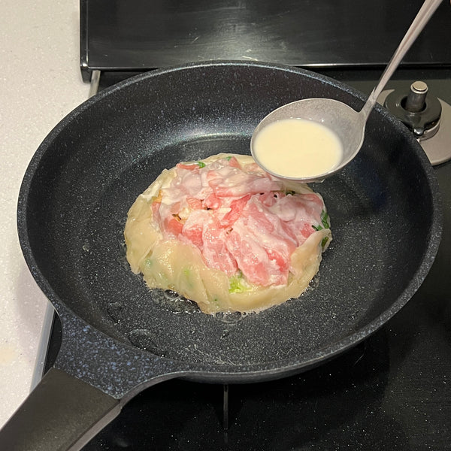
| depth reading for the ladle bowl @ <327, 118> | 56.2 cm |
| the ladle bowl @ <327, 118> real width | 7.4 cm |
